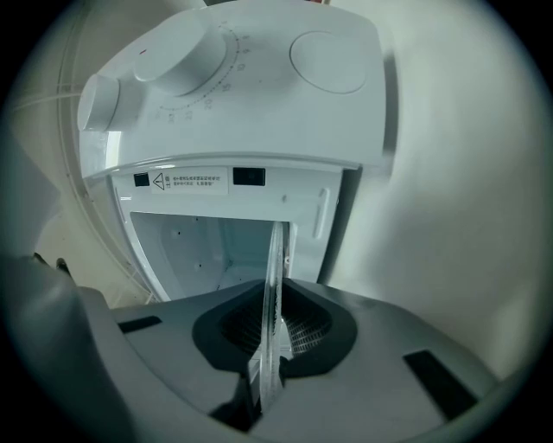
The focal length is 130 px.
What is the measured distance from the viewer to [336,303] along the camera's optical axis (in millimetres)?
63

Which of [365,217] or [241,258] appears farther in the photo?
[241,258]

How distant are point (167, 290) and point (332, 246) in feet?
0.778

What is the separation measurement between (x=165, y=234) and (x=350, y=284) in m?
0.239

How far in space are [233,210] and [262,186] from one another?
0.093 ft

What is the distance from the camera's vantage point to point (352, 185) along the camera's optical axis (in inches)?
4.05

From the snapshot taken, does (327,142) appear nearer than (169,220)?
Yes

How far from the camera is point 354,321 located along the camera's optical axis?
0.047m

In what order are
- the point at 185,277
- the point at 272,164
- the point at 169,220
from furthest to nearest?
the point at 185,277, the point at 169,220, the point at 272,164

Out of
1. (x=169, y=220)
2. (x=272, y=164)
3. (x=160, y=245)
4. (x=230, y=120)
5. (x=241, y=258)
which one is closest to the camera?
(x=230, y=120)

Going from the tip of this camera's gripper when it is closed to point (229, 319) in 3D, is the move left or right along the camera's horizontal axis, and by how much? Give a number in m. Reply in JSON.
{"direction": "left", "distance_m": 0.020}

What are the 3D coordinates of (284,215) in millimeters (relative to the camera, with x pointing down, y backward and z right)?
(0, -95, 4)

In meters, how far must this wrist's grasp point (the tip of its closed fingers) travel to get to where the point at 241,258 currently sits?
0.342

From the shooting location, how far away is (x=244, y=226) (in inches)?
14.84

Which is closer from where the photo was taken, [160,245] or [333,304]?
[333,304]

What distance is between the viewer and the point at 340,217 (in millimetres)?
123

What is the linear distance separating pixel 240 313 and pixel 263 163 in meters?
0.092

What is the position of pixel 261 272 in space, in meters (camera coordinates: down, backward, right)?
(0.183, -0.399, -0.057)

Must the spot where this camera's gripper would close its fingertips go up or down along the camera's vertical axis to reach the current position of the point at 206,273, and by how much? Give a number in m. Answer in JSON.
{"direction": "down", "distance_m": 0.093}

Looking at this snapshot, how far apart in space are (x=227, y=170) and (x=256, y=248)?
0.353 meters

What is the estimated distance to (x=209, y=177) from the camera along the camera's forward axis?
0.083 m

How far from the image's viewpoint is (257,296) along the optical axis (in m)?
0.084

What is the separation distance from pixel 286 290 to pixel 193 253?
0.818ft

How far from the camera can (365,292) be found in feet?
0.261

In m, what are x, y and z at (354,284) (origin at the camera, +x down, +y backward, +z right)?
(0.057, -0.093, 0.063)

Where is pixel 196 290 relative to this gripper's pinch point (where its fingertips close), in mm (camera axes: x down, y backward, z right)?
(107, -126, -171)

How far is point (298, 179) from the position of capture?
85mm
